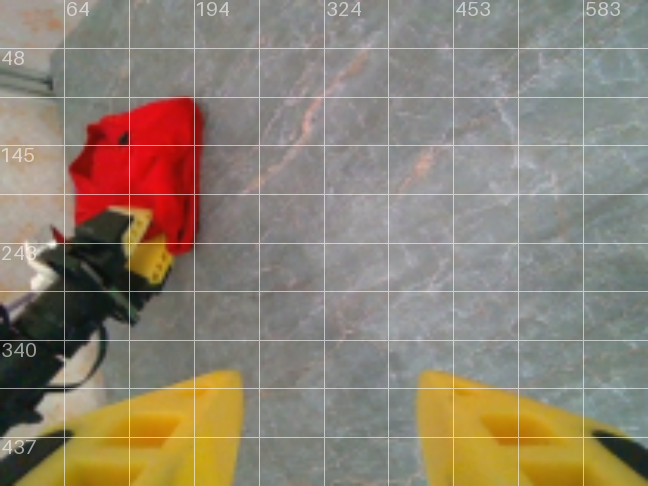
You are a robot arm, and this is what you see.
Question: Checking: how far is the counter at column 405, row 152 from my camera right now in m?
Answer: 0.295

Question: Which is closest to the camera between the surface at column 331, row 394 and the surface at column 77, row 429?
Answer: surface at column 77, row 429

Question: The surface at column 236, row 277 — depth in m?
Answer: 0.405

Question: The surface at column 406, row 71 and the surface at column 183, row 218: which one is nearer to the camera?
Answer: surface at column 406, row 71

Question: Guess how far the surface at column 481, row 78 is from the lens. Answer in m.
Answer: 0.261

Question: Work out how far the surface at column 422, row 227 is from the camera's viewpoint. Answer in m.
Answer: 0.291

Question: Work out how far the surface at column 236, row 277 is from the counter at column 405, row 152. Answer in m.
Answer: 0.214

